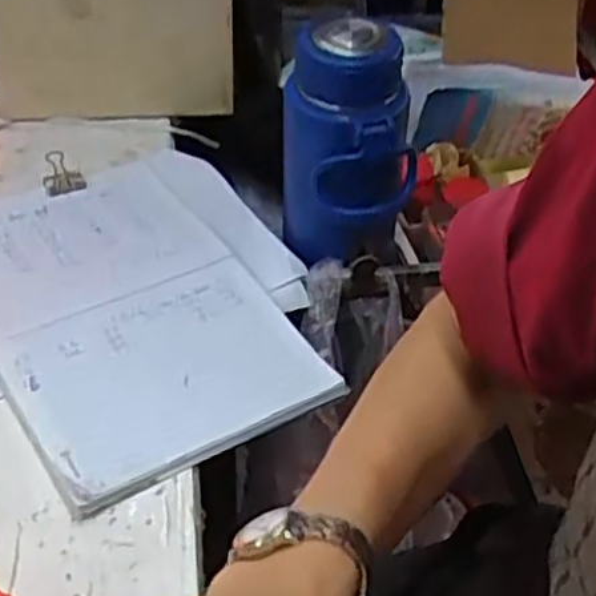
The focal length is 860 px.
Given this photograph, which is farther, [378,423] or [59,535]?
[59,535]

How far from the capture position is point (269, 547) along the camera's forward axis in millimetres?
312

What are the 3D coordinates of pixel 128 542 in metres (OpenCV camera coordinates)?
(-0.101, 0.145, 0.519)

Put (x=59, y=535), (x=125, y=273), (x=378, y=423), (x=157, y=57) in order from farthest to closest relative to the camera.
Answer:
(x=157, y=57), (x=125, y=273), (x=59, y=535), (x=378, y=423)

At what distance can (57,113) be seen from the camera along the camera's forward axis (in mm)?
837

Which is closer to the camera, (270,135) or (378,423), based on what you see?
(378,423)

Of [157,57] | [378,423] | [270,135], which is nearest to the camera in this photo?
[378,423]

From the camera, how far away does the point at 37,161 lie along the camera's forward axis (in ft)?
2.583

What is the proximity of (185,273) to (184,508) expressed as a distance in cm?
20.9

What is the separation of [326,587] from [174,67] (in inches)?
26.08

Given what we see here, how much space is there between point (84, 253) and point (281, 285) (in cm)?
15.9

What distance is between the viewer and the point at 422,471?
1.241 feet

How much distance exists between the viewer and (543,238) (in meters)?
0.348

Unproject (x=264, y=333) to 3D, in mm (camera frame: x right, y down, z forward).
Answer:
(-26, 27, 655)

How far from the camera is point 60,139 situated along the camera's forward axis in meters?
0.808

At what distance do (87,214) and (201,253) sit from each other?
0.372 feet

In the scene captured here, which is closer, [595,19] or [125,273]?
[125,273]

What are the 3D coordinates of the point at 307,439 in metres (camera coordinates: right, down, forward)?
(0.008, 0.117, 0.713)

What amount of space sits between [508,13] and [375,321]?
398mm

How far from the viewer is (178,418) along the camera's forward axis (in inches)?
22.77

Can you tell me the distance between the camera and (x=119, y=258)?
2.251ft

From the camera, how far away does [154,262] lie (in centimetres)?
68.4

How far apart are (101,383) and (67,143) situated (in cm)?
29.7
